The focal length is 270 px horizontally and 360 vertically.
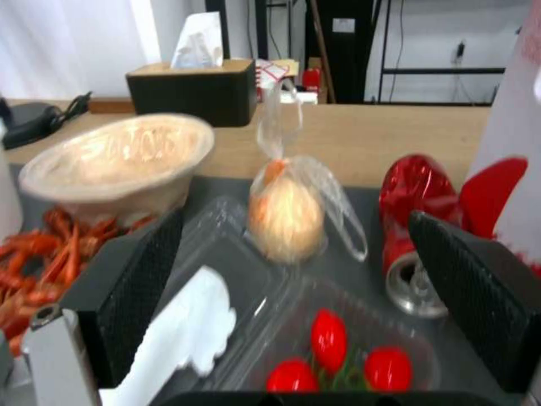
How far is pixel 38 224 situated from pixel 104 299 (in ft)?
1.204

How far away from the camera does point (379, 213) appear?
11.74 inches

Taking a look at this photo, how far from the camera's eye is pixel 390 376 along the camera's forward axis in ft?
0.582

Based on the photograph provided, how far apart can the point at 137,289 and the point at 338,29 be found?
250.1 cm

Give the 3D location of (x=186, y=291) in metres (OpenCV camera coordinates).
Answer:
(-0.070, 0.054, 0.224)

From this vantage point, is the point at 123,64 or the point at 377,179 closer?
the point at 377,179

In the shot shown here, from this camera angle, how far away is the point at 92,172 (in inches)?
13.63

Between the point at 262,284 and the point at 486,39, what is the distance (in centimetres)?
265.2

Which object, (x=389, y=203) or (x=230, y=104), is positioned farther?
(x=230, y=104)

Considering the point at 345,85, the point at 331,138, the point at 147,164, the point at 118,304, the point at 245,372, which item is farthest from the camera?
the point at 345,85

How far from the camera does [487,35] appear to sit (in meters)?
2.054

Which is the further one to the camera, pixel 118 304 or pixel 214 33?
pixel 214 33

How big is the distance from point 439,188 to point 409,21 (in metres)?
2.326

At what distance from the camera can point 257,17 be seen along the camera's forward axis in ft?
3.551

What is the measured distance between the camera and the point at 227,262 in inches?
10.90

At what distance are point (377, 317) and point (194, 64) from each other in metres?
0.465

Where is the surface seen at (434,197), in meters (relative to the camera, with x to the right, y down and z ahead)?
(0.161, -0.004, 0.267)

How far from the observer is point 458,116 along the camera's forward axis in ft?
1.647

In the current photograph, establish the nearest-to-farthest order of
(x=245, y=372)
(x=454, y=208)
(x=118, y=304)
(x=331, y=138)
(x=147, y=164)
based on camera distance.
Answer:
(x=118, y=304) → (x=245, y=372) → (x=454, y=208) → (x=147, y=164) → (x=331, y=138)

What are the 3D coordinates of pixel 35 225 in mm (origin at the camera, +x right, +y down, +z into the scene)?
(-296, 21, 340)

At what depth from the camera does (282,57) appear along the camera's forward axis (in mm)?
1522

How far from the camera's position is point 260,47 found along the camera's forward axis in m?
1.140

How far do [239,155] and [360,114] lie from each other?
251 mm
